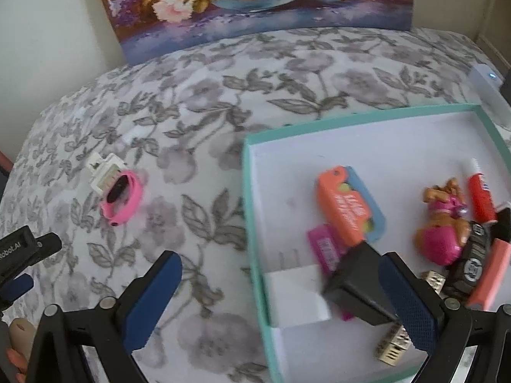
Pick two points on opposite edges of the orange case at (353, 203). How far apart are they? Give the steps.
Physical span ≈ 4.3 cm
Edge pixels: (325, 218), (371, 195)
Apparent span = √((371 − 325)² + (218 − 195)²) = 51 px
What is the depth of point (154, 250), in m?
0.211
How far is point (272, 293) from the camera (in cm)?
15.5
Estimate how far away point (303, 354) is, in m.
0.152
